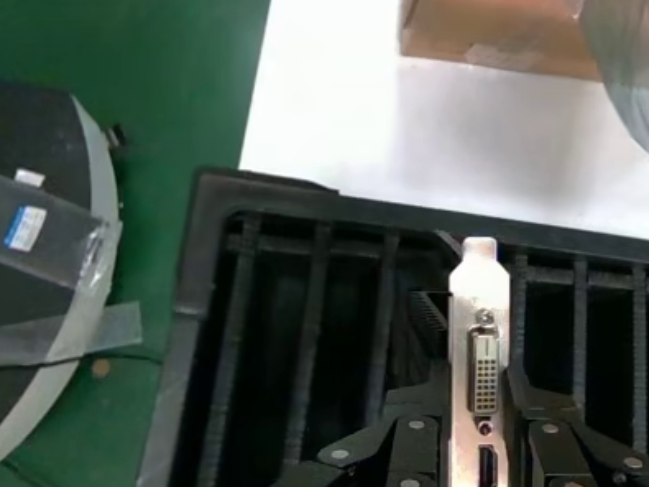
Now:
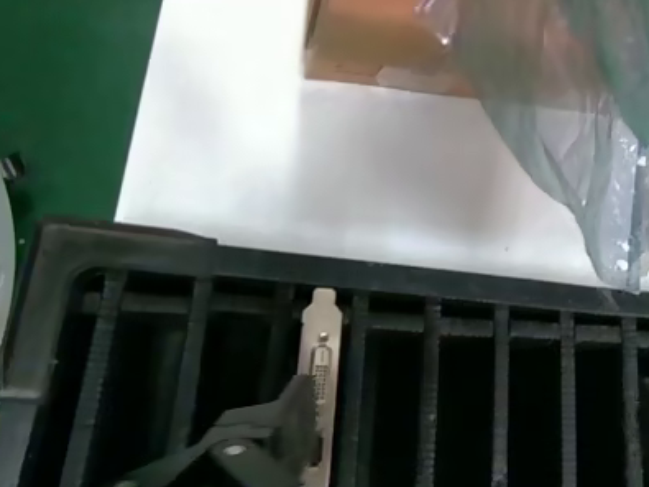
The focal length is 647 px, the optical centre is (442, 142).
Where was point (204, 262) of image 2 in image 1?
[329, 209]
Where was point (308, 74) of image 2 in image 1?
[403, 52]
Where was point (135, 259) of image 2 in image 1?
[273, 204]
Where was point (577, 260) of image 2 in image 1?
[646, 223]
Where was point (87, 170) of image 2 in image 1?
[179, 141]
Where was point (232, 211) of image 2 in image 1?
[336, 172]
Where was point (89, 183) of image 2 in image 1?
[180, 153]
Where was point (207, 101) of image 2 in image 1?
[314, 74]
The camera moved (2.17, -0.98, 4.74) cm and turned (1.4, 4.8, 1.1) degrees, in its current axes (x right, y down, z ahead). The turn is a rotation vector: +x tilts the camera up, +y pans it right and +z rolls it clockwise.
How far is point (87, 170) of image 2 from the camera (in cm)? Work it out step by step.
Same point in image 1: (179, 141)
Lens distortion: small
Without the rotation = (179, 141) rotated by (-1.4, -4.8, -1.1) degrees = (114, 163)
Disparity in x = 114 - 87 = 27 px
Pixels from centre = 114 - 442 = -328 px
Depth = (focal length * move right - pixels from centre * move ahead) / disparity = (647 * 2.17 - (-328) * 4.74) / 27 = (1403.99 - (-1554.72)) / 27 = 2958.71 / 27 = 109.6 cm
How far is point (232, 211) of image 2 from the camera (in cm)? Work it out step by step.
Same point in image 1: (336, 172)
Lens distortion: small
Without the rotation = (336, 172) rotated by (-1.4, -4.8, -1.1) degrees = (280, 191)
Disparity in x = 280 - 232 = 48 px
Pixels from centre = 280 - 442 = -162 px
Depth = (focal length * move right - pixels from centre * move ahead) / disparity = (647 * 2.17 - (-162) * 4.74) / 48 = (1403.99 - (-767.88)) / 48 = 2171.87 / 48 = 45.2 cm
